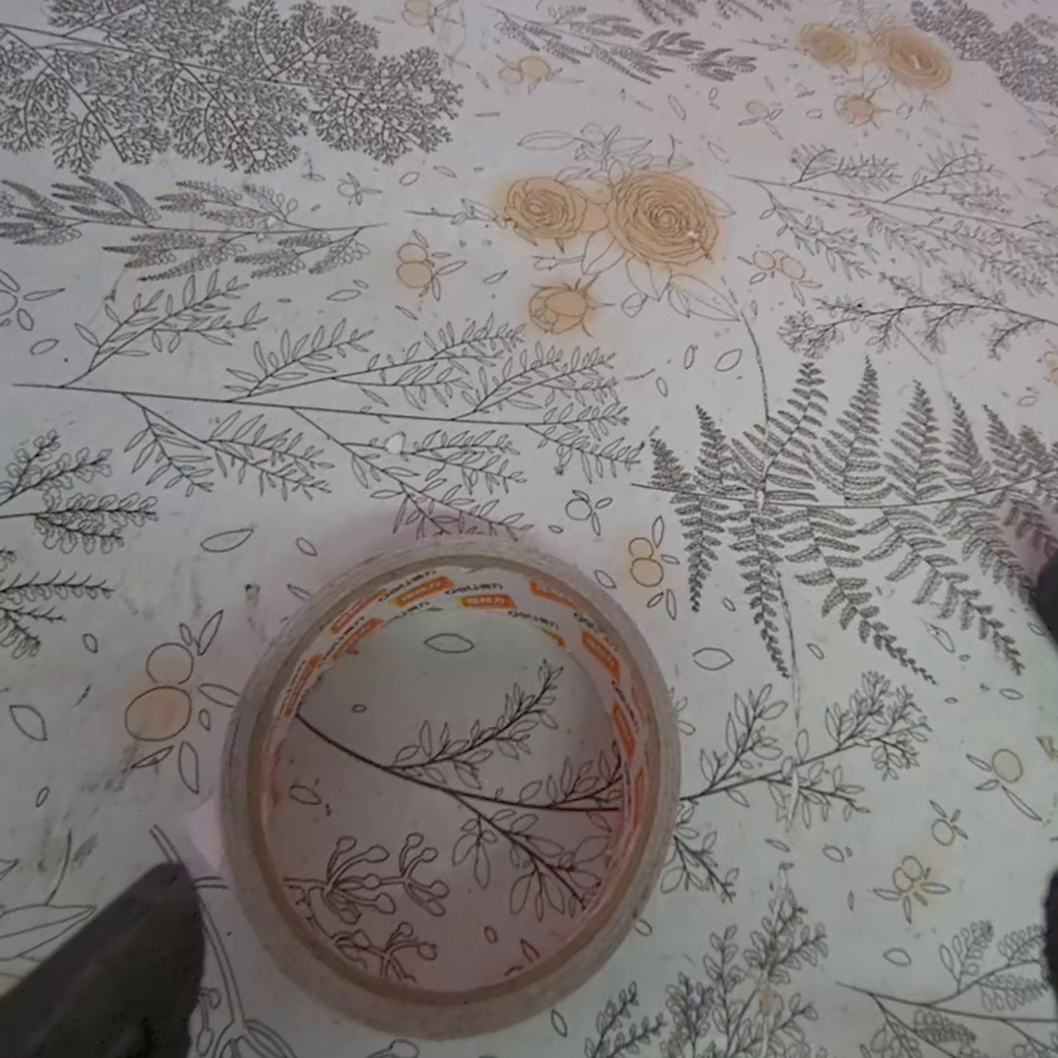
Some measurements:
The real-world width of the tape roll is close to 9 cm.
